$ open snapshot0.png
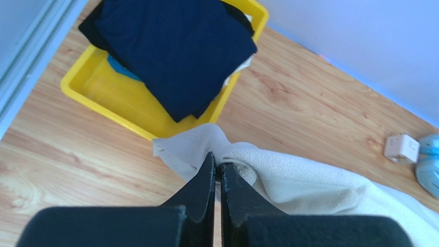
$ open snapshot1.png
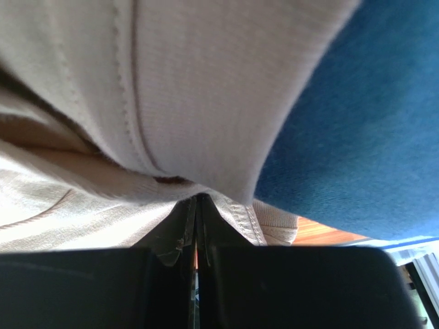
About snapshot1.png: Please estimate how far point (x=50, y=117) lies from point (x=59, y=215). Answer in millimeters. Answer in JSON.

{"value_mm": 52}

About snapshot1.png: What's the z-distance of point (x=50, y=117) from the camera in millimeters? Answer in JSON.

{"value_mm": 81}

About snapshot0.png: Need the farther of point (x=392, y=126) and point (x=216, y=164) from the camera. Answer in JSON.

{"value": "point (x=392, y=126)"}

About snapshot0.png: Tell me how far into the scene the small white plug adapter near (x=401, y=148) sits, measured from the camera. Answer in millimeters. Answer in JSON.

{"value_mm": 655}

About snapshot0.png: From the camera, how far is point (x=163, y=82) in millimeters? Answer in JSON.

{"value_mm": 455}

